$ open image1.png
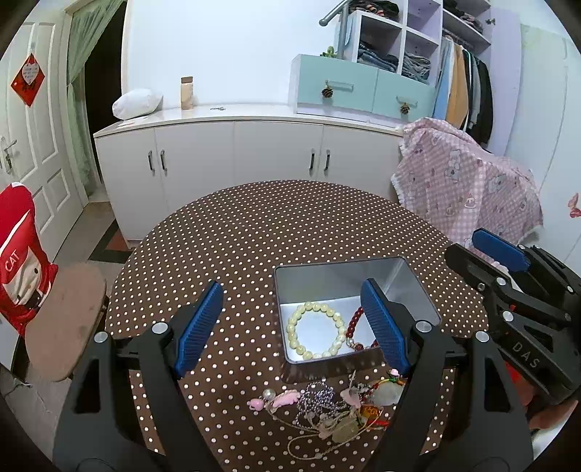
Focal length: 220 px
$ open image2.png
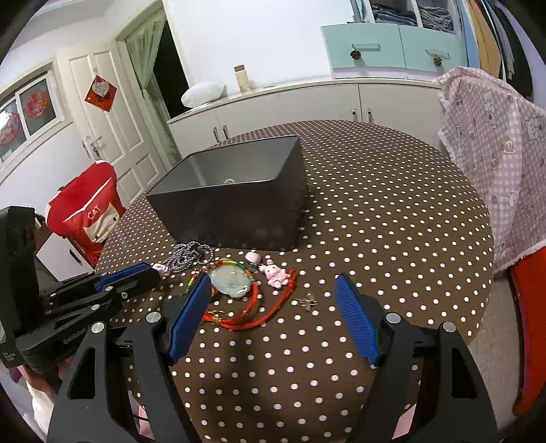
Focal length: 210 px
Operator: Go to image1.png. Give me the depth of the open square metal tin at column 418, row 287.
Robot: about 19.4 centimeters
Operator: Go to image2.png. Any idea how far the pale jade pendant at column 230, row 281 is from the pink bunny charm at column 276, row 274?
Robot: about 3.6 centimeters
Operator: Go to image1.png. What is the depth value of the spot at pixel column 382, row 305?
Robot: about 8.8 centimeters
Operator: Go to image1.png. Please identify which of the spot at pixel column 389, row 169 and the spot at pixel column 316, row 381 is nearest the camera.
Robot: the spot at pixel column 316, row 381
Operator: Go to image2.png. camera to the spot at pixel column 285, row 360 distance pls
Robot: about 10.9 centimeters
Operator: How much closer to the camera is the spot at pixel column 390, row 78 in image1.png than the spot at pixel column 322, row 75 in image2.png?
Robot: 25.1 centimeters
